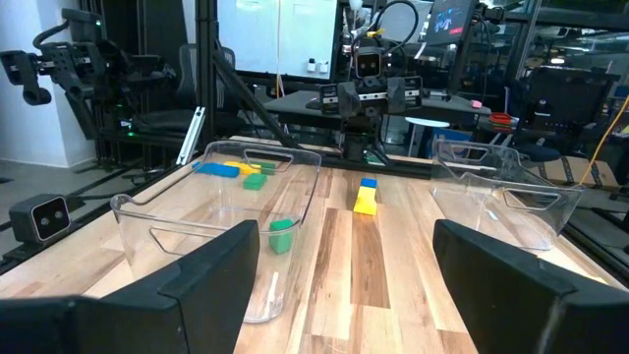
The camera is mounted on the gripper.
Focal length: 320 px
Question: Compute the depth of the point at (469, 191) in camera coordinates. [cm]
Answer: About 64.2cm

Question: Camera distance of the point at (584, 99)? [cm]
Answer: About 193.9cm

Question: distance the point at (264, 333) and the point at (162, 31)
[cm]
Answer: About 229.9cm

